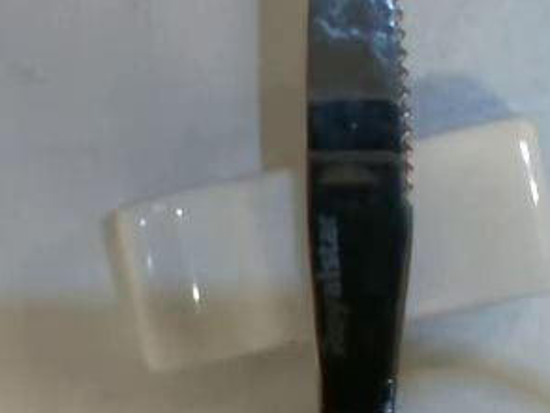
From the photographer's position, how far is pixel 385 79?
16.7 cm

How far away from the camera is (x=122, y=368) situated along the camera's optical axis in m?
0.215

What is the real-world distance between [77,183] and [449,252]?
0.232 feet

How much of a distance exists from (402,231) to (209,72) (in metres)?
0.065

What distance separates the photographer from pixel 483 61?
21.7 cm

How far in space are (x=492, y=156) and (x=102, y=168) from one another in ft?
0.234

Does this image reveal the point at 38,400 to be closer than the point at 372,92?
No

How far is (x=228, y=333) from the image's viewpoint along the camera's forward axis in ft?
0.657

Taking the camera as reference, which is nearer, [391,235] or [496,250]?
[391,235]

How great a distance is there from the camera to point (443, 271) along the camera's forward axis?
200mm

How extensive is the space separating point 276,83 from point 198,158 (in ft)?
0.066

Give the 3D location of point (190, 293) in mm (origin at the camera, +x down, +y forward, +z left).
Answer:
(15, 201, 15)

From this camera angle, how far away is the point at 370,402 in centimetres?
17.2

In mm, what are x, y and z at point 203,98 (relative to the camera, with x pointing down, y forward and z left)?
(-20, 217, 14)

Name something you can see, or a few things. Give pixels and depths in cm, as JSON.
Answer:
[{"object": "steel knife", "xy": [357, 186], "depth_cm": 16.7}]

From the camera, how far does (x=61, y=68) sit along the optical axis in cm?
21.7

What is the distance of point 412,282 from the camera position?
200 millimetres
